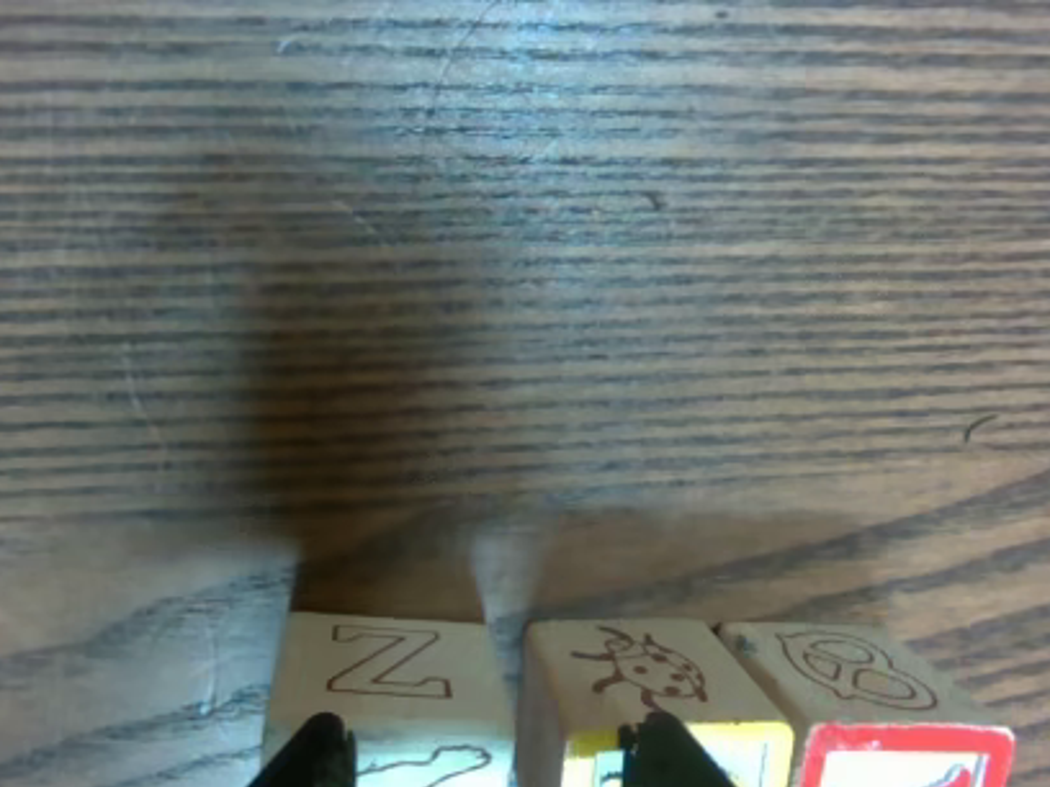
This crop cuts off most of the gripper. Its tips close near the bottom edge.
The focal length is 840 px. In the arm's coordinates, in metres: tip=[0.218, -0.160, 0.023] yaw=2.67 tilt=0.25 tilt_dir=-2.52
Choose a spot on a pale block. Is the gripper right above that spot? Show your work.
Pale block: at (400, 672)
Going straight down, the gripper lands at: (464, 729)
Offset right in the picture ≈ -0.008 m
Offset up in the picture ≈ 0.002 m
Picture right, in the arm's axes = (cos(yaw), sin(yaw)) = (cos(2.67), sin(2.67)) = (-0.891, 0.454)
Picture up, in the arm's axes = (-sin(yaw), cos(yaw)) = (-0.454, -0.891)
Move = offset right * picture right + offset up * picture up = -0.008 * (-0.891, 0.454) + 0.002 * (-0.454, -0.891) = (0.006, -0.005) m
Goal = tip + move = (0.218, -0.160) + (0.006, -0.005) = (0.224, -0.165) m
Length of the move = sqrt(0.006^2 + (-0.005)^2) = 0.008 m
Lined up (within 0.02 m)? 0.008 < 0.02, so yes
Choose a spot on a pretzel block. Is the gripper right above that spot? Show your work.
Pretzel block: at (907, 749)
Going straight down, the gripper lands at: (464, 729)
Offset right in the picture ≈ 0.057 m
Offset up in the picture ≈ -0.006 m
Picture right, in the arm's axes = (cos(yaw), sin(yaw)) = (cos(2.67), sin(2.67)) = (-0.891, 0.454)
Picture up, in the arm's axes = (-sin(yaw), cos(yaw)) = (-0.454, -0.891)
Move = offset right * picture right + offset up * picture up = 0.057 * (-0.891, 0.454) + (-0.006) * (-0.454, -0.891) = (-0.048, 0.031) m
Goal = tip + move = (0.218, -0.160) + (-0.048, 0.031) = (0.170, -0.129) m
Length of the move = sqrt((-0.048)^2 + 0.031^2) = 0.057 m
Lined up (within 0.02 m)? 0.057 >= 0.02, so no
